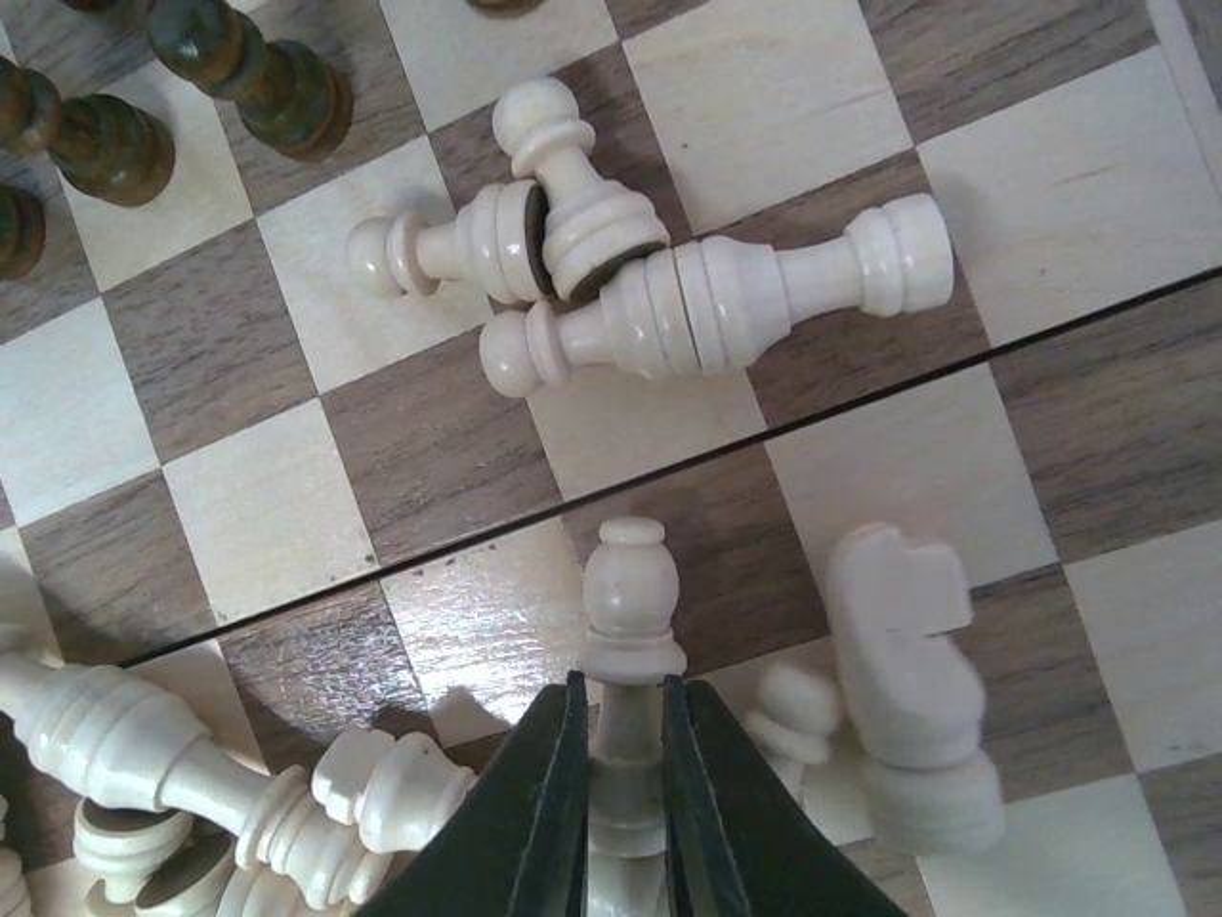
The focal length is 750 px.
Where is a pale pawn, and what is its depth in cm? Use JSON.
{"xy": [697, 306], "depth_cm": 8.9}
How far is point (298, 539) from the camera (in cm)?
11.6
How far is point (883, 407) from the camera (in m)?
0.100
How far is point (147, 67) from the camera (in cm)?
11.7
